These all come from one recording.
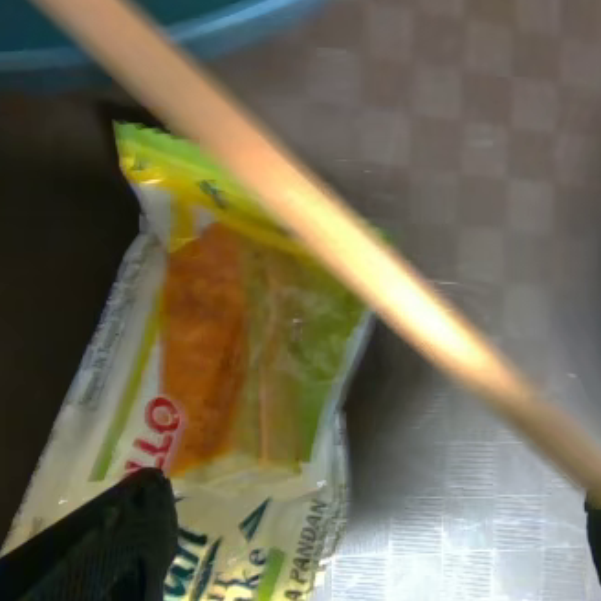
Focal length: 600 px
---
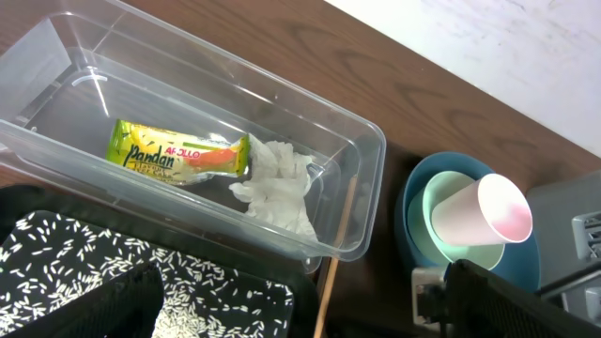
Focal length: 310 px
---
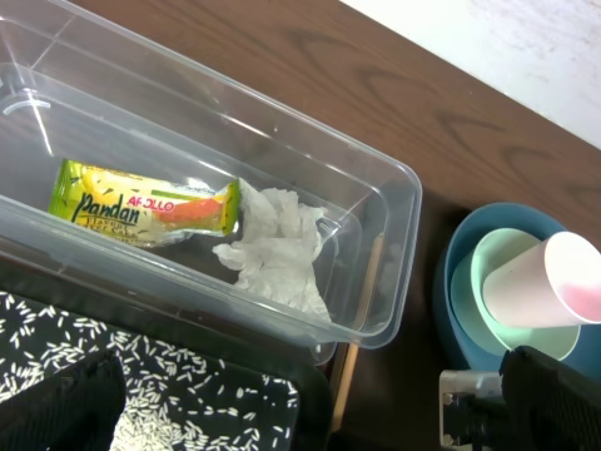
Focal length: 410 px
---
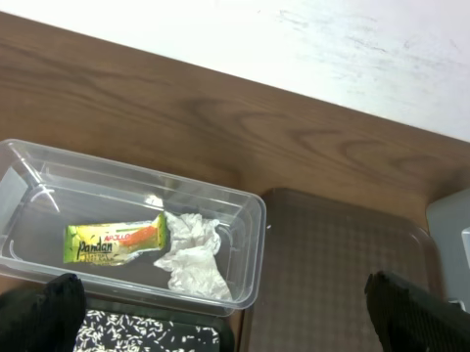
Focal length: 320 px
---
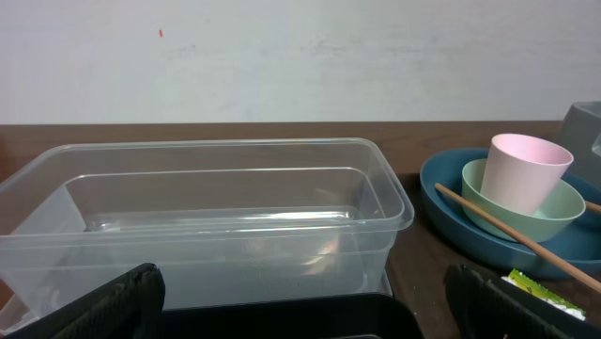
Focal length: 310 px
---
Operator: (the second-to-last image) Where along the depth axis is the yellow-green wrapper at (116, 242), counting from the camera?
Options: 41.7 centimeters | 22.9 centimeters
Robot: 41.7 centimeters
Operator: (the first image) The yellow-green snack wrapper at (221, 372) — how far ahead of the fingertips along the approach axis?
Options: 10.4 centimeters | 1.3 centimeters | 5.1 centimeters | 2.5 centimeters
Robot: 2.5 centimeters
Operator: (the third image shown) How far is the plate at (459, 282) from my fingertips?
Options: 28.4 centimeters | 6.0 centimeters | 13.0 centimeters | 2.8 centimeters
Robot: 28.4 centimeters
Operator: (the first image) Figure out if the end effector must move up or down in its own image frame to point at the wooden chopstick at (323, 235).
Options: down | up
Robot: up
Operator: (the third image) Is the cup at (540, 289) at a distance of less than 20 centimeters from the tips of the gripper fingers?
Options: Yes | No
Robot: No
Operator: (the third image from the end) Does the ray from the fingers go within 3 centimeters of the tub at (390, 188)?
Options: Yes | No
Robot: No
